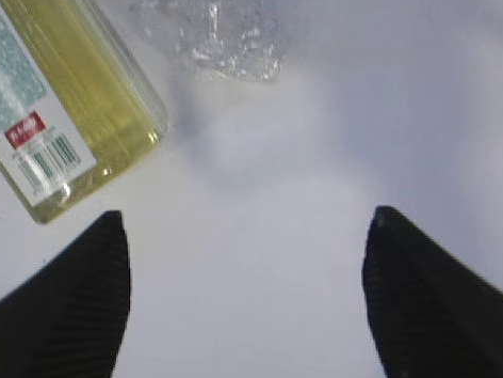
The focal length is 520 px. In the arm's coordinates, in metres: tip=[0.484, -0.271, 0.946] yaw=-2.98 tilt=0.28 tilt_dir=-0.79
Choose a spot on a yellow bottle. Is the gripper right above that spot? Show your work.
Yellow bottle: at (65, 112)
Spot straight below the gripper: (286, 105)
Error right in the picture: about -0.090 m
Error up in the picture: about 0.006 m
Picture right, in the arm's axes = (cos(yaw), sin(yaw)) = (cos(-2.98), sin(-2.98)) = (-0.987, -0.161)
Picture up, in the arm's axes = (-sin(yaw), cos(yaw)) = (0.161, -0.987)
Move = error right * picture right + error up * picture up = -0.090 * (-0.987, -0.161) + 0.006 * (0.161, -0.987) = (0.090, 0.009) m
Goal = tip + move = (0.484, -0.271) + (0.090, 0.009) = (0.574, -0.262) m
Length of the move = sqrt(0.090^2 + 0.009^2) = 0.090 m
Lined up (within 0.02 m)? 0.090 >= 0.02, so no
